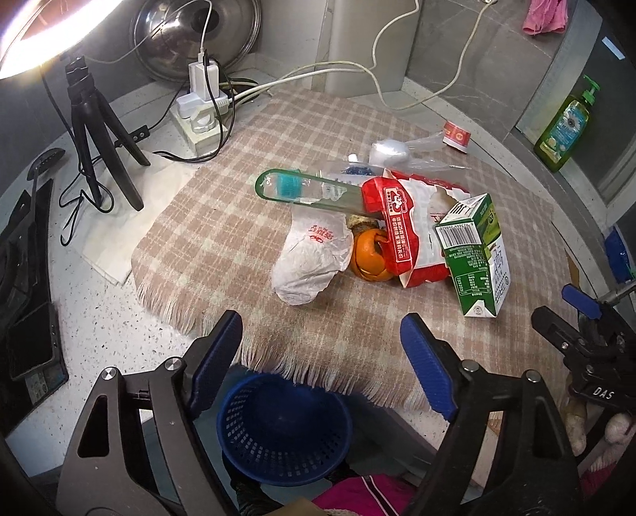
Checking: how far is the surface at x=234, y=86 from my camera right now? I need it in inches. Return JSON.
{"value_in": 15.3}
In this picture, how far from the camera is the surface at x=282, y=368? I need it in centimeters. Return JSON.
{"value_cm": 19.1}
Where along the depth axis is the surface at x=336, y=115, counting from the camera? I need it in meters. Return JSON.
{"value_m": 0.383}
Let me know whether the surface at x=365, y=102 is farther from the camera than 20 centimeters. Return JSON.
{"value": true}
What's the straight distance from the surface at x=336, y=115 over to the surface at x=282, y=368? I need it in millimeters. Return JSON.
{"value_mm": 394}
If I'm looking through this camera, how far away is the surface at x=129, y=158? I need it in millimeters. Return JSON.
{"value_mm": 274}
